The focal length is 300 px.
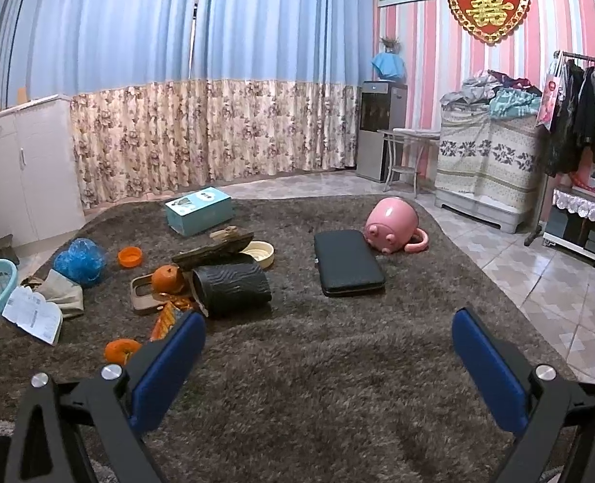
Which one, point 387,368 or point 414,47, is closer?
point 387,368

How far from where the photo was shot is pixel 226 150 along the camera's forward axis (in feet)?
8.298

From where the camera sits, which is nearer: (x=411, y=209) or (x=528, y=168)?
(x=411, y=209)

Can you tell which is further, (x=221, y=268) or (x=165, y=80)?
(x=165, y=80)

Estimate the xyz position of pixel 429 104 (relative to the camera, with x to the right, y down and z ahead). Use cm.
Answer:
(126.2, -132.9, 247.2)

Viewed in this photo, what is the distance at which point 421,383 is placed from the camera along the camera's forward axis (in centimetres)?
23.3

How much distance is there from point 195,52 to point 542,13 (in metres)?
2.892

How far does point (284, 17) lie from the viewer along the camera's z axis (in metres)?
2.209

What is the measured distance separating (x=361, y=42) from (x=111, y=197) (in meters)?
2.909

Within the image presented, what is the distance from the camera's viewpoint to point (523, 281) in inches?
48.84

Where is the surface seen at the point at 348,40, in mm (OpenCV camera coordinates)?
(487, -2096, 2584)

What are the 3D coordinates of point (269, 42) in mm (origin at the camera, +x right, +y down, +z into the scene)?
(-300, -1780, 2269)

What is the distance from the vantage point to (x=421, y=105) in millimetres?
2561

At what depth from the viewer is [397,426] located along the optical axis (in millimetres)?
197

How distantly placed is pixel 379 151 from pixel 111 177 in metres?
2.476

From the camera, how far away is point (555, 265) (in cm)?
134.1

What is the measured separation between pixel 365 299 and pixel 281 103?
2630 mm

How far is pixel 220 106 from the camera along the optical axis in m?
2.326

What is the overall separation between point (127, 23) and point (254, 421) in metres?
2.630

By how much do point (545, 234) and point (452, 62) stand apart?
174.3 cm

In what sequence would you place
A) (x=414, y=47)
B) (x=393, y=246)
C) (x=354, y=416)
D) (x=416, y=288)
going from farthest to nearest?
(x=414, y=47), (x=393, y=246), (x=416, y=288), (x=354, y=416)

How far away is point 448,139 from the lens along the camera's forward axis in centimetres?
196.5

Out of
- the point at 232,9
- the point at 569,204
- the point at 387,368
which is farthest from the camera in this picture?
the point at 232,9
